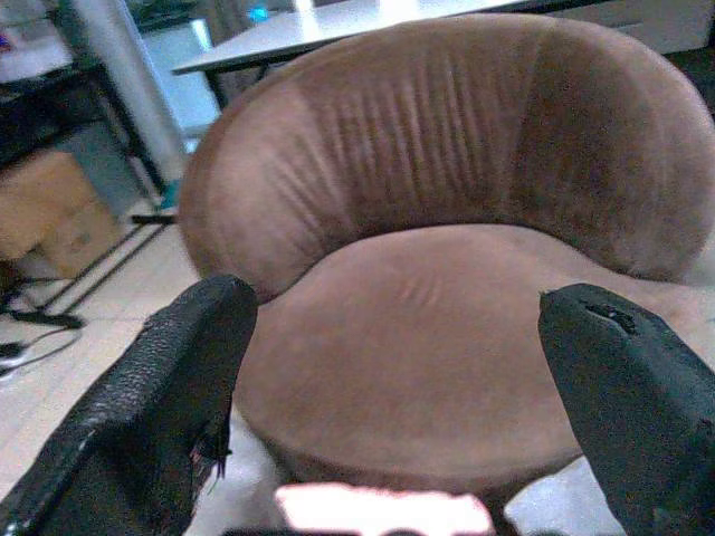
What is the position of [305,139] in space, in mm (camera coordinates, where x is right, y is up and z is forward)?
(-103, 239, 856)

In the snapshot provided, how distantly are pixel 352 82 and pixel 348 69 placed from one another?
2.7 centimetres

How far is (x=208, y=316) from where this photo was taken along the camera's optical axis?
7.5cm

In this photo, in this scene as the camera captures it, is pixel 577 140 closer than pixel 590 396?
No

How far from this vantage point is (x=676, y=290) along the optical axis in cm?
68.7

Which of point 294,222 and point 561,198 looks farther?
point 294,222

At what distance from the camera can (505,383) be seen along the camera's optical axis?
1.890 feet

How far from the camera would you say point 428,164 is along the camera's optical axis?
87.2cm

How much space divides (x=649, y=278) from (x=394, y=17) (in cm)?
77.3

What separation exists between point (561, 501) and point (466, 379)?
0.169 metres

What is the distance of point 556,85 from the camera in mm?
742

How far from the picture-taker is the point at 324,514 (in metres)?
0.570

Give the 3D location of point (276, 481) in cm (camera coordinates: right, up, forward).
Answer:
(-11.6, -30.0, 63.0)

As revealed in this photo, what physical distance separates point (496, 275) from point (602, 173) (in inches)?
8.63

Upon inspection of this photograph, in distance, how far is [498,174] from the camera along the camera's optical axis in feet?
2.780

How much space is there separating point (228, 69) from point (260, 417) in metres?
0.869

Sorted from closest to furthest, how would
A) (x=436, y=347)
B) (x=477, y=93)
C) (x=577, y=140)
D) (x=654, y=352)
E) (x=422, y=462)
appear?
(x=654, y=352), (x=422, y=462), (x=436, y=347), (x=577, y=140), (x=477, y=93)

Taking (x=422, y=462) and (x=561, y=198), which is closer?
(x=422, y=462)

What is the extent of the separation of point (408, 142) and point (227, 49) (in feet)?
2.106

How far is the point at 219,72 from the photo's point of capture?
44.74 inches

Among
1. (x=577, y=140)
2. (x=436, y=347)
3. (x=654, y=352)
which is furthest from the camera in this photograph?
(x=577, y=140)

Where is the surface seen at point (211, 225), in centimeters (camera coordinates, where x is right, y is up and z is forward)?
(-24.6, 6.8, 75.4)

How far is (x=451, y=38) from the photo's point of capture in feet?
2.740
